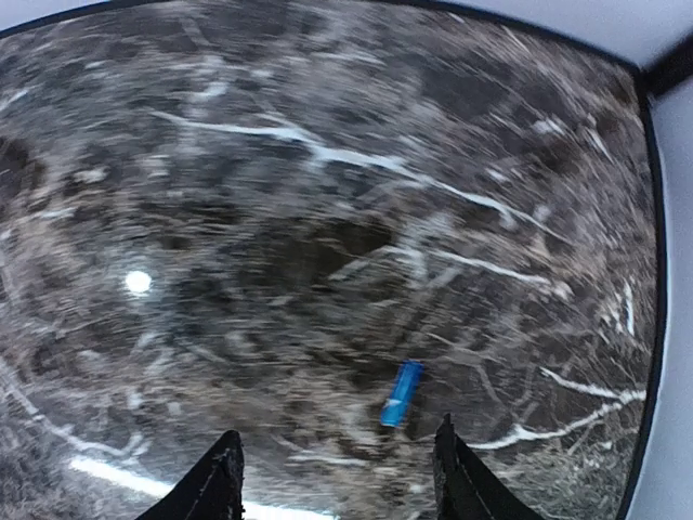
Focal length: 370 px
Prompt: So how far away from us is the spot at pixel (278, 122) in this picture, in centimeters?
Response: Roughly 23.7 centimeters from the viewpoint.

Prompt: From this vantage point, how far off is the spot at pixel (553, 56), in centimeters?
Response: About 24.8 centimeters.

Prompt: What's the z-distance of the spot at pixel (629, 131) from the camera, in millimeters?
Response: That's 242 millimeters.

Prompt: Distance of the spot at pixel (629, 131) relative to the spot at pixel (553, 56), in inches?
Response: Around 3.7 inches.

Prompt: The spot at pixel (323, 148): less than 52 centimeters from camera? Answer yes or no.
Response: Yes.

